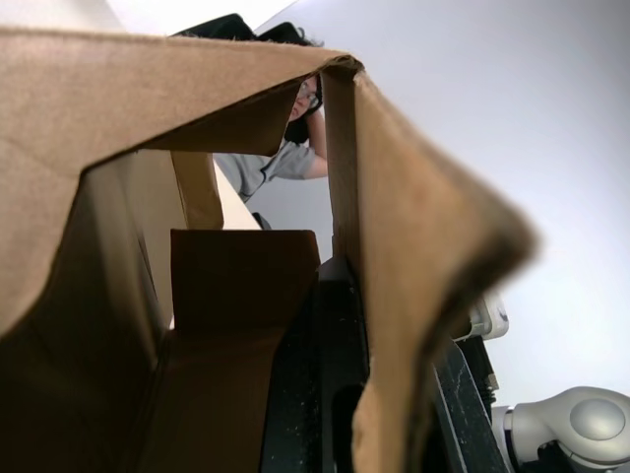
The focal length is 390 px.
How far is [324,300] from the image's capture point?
0.236ft

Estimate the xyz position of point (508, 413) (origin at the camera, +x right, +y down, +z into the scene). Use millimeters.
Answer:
(168, 155, 335)

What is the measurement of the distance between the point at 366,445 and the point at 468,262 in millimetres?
34

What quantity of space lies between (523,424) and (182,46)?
14.72 inches

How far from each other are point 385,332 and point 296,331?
0.016 m

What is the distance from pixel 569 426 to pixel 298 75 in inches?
13.93

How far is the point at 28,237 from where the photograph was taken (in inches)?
2.39

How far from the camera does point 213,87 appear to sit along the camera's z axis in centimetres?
5.3

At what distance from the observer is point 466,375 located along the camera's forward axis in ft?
0.218

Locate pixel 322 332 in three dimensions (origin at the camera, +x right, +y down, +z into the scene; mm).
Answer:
(1, 17, 66)

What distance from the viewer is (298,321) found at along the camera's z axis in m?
0.070

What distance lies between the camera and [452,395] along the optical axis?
6.3cm

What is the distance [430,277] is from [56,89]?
6.4 centimetres

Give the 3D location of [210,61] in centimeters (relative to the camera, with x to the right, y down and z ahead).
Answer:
(-1.4, -2.4, 5.3)

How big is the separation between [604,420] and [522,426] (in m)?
0.058

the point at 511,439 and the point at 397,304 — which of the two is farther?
the point at 511,439

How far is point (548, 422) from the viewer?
12.08 inches

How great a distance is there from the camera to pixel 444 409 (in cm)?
6.1

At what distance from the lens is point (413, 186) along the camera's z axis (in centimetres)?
5.8

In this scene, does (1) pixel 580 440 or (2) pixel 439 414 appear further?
(1) pixel 580 440
